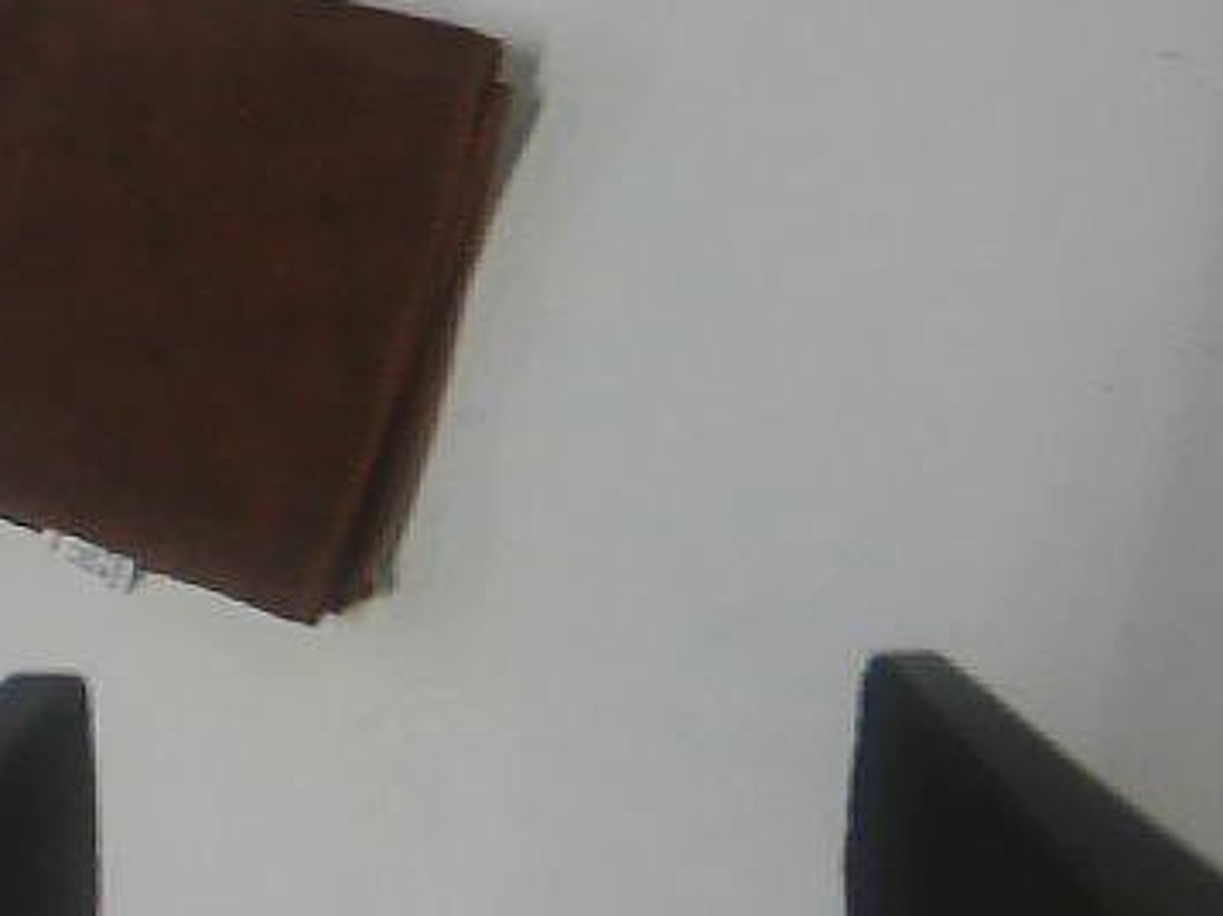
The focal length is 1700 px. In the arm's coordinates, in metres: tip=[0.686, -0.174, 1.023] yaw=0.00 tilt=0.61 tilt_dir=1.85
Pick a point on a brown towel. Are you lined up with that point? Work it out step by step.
Brown towel: at (121, 292)
Going straight down, the gripper lands at: (651, 744)
Offset right in the image ≈ -0.127 m
Offset up in the image ≈ 0.108 m
Image right, in the arm's axes = (cos(yaw), sin(yaw)) = (cos(0.00), sin(0.00)) = (1.000, 0.000)
Image up, in the arm's axes = (-sin(yaw), cos(yaw)) = (0.000, 1.000)
Move = offset right × image right + offset up × image up = -0.127 × (1.000, 0.000) + 0.108 × (0.000, 1.000) = (-0.127, 0.108) m
Target = tip + move = (0.686, -0.174) + (-0.127, 0.108) = (0.559, -0.066) m
Distance to move = √((-0.127)² + 0.108²) = 0.167 m
Lined up (within 0.02 m)? 0.167 ≥ 0.02, so no
